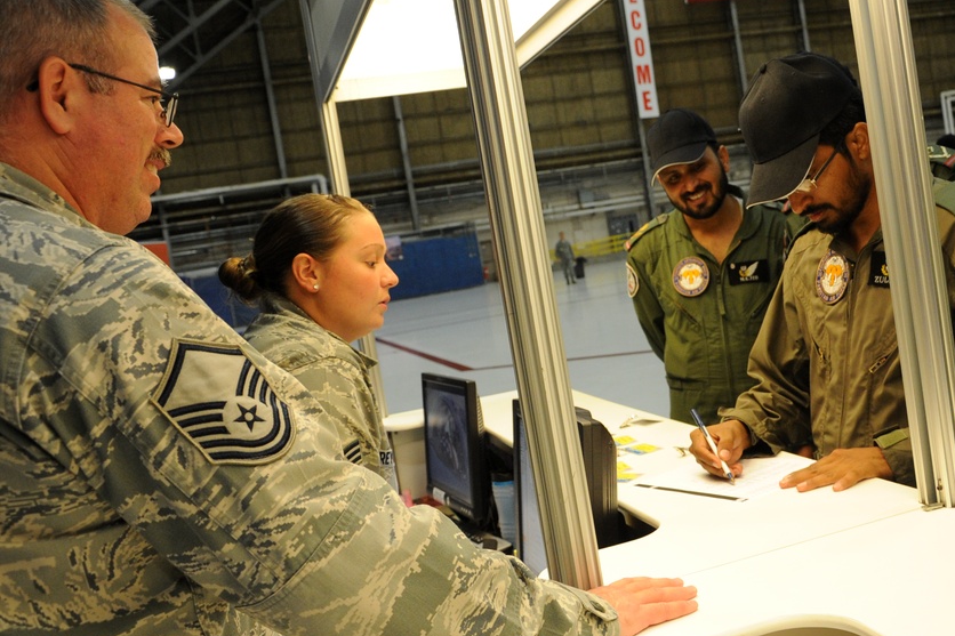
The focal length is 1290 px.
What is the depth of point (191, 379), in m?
1.301
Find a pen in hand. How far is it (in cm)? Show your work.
Position in the image: (713, 445)
Endpoints: (691, 409), (733, 484)
Apparent size = sqrt((733 - 691)^2 + (484 - 409)^2) = 86 px
Physical size ≈ 14.6 cm
Distance from the camera = focal length * physical size / apparent size = 1290 * 14.6 / 86 = 219.0 cm
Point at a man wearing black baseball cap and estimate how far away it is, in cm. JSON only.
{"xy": [855, 307], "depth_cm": 221.2}
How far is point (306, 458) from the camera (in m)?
1.341
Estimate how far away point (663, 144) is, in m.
3.216
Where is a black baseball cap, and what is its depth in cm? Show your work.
Position in the image: (789, 119)
Endpoints: (751, 206), (817, 54)
Apparent size = sqrt((817 - 751)^2 + (206 - 54)^2) = 166 px
Physical size ≈ 28.4 cm
Distance from the camera = focal length * physical size / apparent size = 1290 * 28.4 / 166 = 220.7 cm
